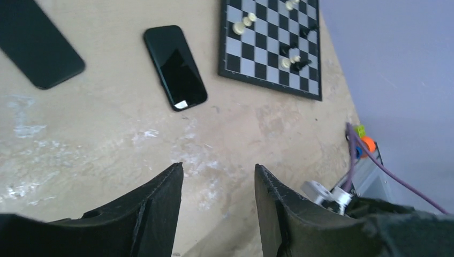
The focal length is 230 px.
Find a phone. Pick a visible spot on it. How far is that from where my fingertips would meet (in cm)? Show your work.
Where the fingertips would meet: at (218, 168), depth ≈ 14.8 cm
Phone: at (166, 43), depth ≈ 40.4 cm
Ahead = object depth - fingertip depth = 40.4 - 14.8 = 25.6 cm
Right of the fingertips ≈ -10.6 cm
Down from the fingertips ≈ -17.8 cm
Straight-line distance = sqrt(ahead^2 + right^2 + down^2) = sqrt(25.6^2 + (-10.6)^2 + (-17.8)^2) = 32.9 cm
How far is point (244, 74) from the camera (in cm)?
48.1
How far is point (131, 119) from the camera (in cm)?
37.3
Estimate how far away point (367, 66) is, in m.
0.681
